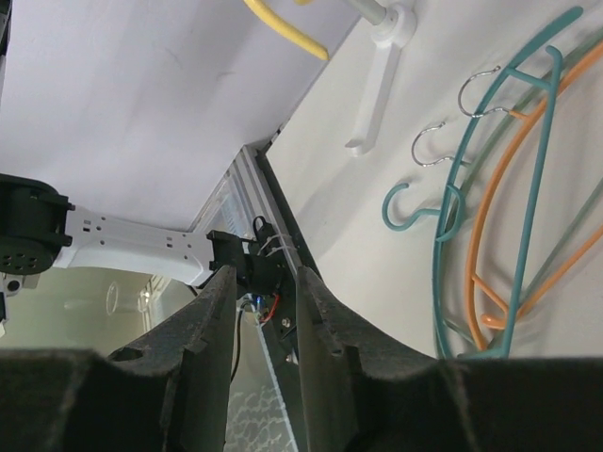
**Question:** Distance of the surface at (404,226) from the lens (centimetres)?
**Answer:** 50 centimetres

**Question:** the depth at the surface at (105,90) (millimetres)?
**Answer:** 666 millimetres

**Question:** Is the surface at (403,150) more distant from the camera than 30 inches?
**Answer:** Nope

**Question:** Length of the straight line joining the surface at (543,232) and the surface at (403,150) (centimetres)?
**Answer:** 20 centimetres

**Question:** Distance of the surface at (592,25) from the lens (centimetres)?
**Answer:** 40 centimetres

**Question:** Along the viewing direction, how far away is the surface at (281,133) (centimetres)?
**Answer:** 75 centimetres

